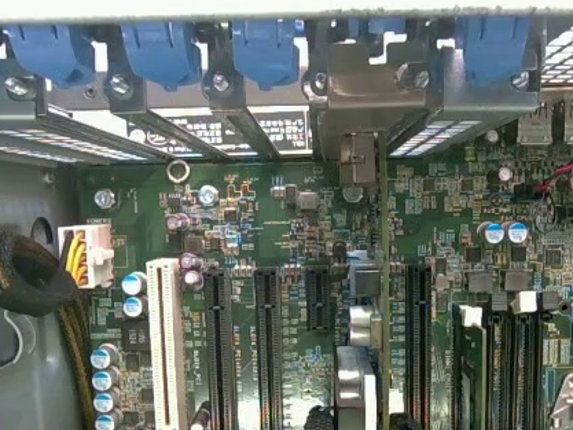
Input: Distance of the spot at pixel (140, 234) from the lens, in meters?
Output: The spot at pixel (140, 234) sits about 0.225m away.
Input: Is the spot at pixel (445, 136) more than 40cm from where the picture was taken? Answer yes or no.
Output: No
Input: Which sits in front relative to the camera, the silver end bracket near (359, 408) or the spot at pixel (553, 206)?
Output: The silver end bracket near (359, 408), I think.
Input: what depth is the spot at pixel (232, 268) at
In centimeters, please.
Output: About 22.3cm.
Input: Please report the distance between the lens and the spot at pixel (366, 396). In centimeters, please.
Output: 14.8cm from the camera.
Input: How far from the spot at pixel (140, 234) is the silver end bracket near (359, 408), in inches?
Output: 4.7in
